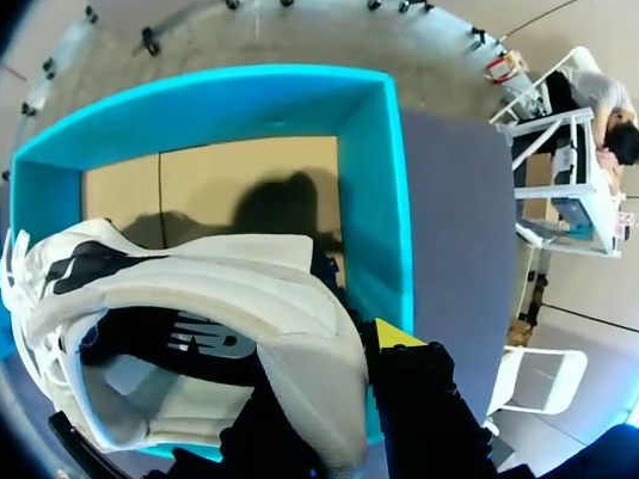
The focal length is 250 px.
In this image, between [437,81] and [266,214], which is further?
[437,81]

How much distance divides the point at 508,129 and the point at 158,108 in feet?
1.66

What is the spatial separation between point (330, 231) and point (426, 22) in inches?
66.07

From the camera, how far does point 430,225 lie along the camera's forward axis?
0.31m

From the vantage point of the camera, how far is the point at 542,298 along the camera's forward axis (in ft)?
4.22

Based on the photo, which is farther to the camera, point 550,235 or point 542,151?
point 550,235

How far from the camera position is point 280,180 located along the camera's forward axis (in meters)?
0.27

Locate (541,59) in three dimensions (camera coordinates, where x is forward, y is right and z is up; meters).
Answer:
(0.844, 1.447, 1.237)

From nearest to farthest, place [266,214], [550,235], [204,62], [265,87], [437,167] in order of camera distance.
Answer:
[265,87], [266,214], [437,167], [204,62], [550,235]

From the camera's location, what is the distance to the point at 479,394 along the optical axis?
1.221ft

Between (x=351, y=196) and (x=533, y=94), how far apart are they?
2077 millimetres

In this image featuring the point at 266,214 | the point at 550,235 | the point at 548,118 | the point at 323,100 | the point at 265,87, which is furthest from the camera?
the point at 550,235

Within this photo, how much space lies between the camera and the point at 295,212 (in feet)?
0.90

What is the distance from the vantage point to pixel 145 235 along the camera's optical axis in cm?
24.7

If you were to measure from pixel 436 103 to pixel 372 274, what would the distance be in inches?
51.70

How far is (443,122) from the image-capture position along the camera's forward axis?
298mm

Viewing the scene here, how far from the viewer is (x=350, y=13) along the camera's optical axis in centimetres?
96.5

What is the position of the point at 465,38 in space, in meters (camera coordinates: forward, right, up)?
(1.093, 0.940, 1.389)

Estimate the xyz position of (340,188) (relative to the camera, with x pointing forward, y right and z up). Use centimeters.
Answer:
(27.5, 2.3, 5.7)

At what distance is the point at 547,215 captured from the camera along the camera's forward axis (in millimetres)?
704

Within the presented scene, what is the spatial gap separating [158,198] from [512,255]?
0.54 metres

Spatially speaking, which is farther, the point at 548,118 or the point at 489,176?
the point at 548,118

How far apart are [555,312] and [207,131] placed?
207.7cm
